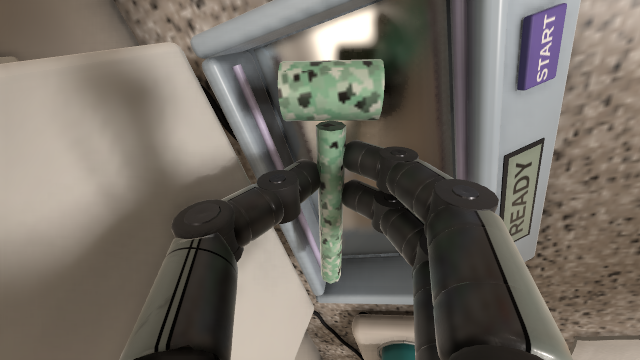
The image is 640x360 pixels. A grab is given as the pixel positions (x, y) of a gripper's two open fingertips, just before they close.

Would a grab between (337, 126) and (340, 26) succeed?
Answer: Yes

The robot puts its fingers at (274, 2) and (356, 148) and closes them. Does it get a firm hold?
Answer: Yes

